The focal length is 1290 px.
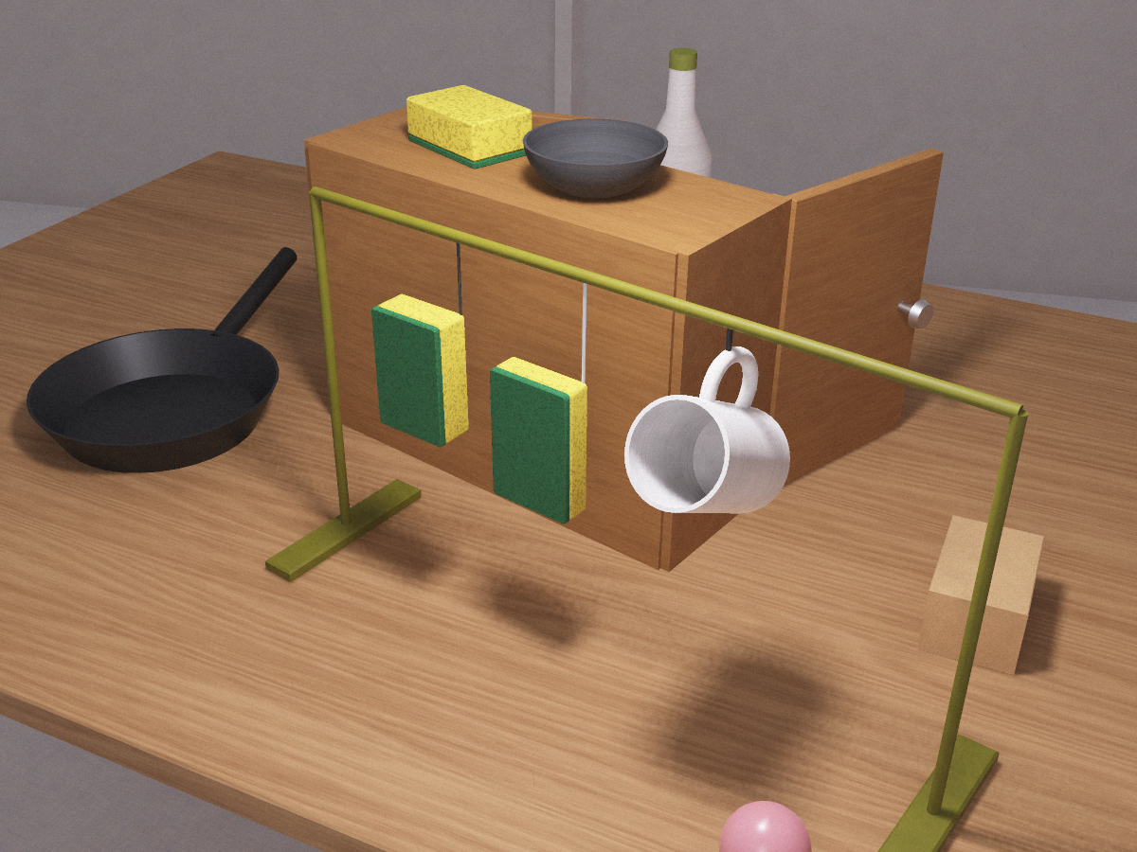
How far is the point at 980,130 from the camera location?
10.477 feet

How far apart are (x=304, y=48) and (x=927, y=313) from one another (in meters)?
2.642

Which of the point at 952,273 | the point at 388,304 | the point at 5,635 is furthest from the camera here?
the point at 952,273

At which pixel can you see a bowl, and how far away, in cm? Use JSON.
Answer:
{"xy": [595, 150], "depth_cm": 109.3}

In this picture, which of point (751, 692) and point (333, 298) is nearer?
point (751, 692)

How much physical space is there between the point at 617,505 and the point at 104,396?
582 mm

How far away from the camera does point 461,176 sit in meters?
1.082

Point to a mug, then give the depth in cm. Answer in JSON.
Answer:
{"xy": [694, 448], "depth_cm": 87.3}

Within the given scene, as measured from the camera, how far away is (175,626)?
1020mm

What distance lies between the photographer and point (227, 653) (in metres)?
0.993

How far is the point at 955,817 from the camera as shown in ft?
2.768

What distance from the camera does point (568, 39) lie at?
8.226 feet

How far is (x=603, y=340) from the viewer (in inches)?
40.27

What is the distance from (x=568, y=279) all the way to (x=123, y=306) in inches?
28.75

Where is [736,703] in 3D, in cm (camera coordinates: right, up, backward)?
(12.4, -20.5, -95.0)

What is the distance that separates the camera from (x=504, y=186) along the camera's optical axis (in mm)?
1061

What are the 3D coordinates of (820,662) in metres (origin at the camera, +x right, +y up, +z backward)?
(0.194, -0.182, -0.991)

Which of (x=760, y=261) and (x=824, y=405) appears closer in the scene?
(x=760, y=261)

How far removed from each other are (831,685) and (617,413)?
271mm
